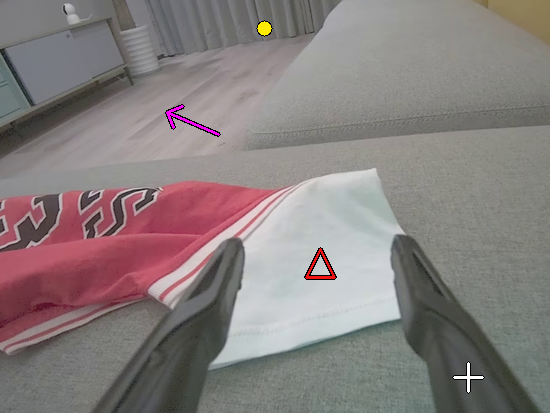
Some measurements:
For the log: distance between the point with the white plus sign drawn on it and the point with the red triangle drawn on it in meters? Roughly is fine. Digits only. 0.14
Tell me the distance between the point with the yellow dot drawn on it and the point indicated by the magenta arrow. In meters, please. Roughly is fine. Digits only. 1.90
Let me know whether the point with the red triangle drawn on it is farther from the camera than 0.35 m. No.
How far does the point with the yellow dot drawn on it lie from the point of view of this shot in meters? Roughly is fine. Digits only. 3.51
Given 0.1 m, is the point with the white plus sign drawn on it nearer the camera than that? Yes.
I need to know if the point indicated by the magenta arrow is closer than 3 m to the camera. Yes.
